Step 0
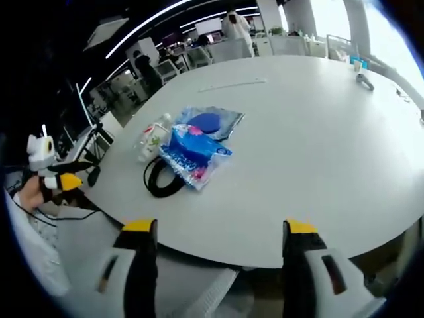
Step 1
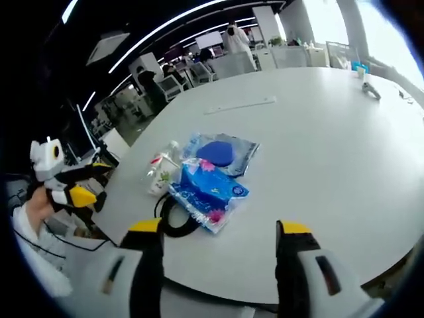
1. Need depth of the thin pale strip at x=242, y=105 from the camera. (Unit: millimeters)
approximately 521 millimeters
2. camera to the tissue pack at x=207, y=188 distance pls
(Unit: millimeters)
approximately 247 millimeters
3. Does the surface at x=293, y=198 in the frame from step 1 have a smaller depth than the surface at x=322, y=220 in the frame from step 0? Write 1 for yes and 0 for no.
0
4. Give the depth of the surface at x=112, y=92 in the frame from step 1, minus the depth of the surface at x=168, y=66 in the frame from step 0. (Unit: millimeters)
1499 millimeters
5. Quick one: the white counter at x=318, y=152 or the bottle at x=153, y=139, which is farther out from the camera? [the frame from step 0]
the bottle
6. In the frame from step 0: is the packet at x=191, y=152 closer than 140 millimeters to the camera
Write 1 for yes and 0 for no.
0
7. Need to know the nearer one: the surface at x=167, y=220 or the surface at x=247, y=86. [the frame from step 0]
the surface at x=167, y=220
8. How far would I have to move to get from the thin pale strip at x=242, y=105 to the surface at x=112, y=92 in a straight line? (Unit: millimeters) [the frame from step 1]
approximately 5799 millimeters
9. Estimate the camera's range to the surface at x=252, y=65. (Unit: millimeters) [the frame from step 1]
approximately 1297 millimeters
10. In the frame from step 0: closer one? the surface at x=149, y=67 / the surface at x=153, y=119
the surface at x=153, y=119
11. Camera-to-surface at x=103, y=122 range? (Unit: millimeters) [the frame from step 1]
approximately 3717 millimeters
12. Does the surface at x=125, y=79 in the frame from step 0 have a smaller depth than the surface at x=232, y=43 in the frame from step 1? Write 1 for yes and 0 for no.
0
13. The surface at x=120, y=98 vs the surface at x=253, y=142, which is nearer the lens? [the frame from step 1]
the surface at x=253, y=142
